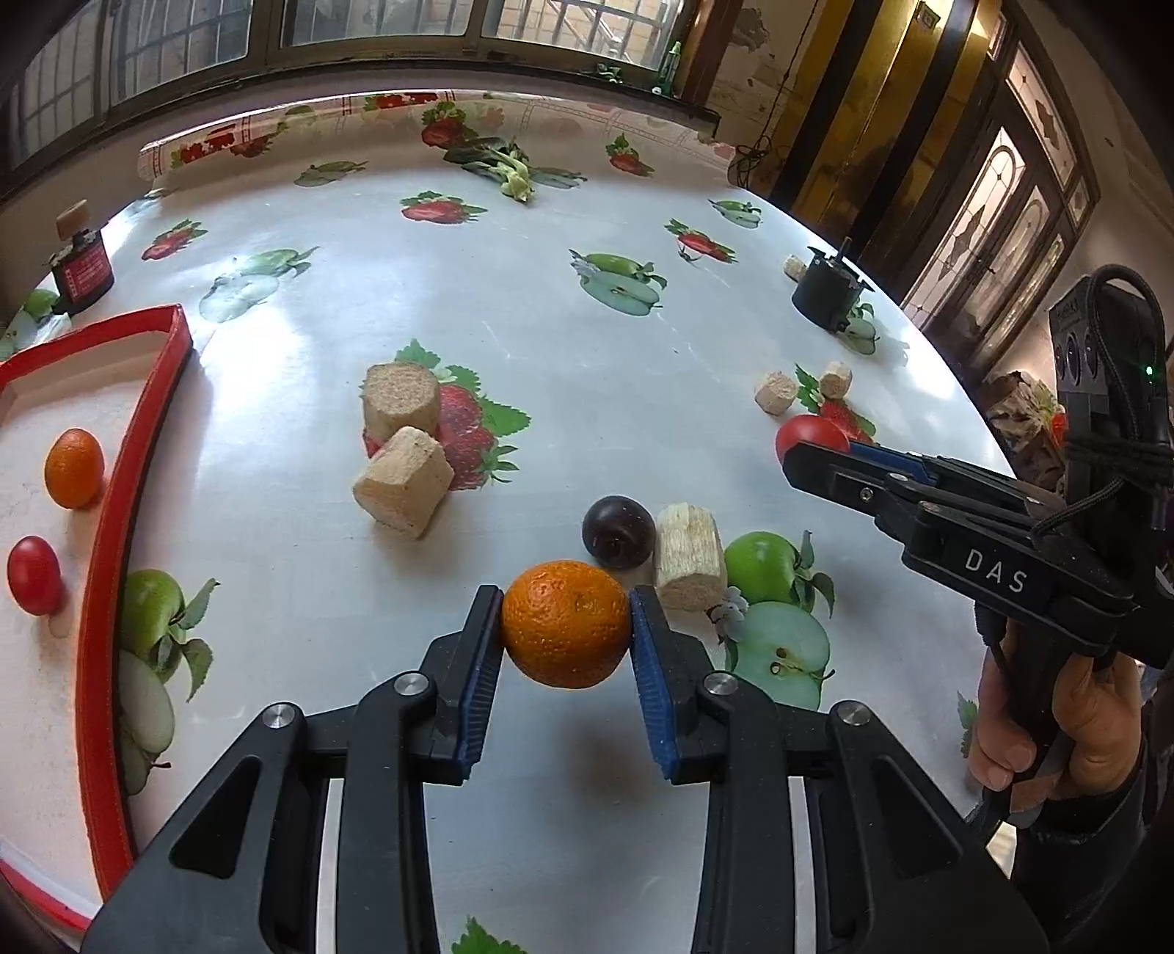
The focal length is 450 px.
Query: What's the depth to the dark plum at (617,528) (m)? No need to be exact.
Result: 0.16 m
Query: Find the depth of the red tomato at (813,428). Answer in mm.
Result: 169 mm
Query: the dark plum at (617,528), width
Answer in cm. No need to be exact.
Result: 3 cm
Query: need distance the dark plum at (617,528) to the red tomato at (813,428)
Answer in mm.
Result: 94 mm
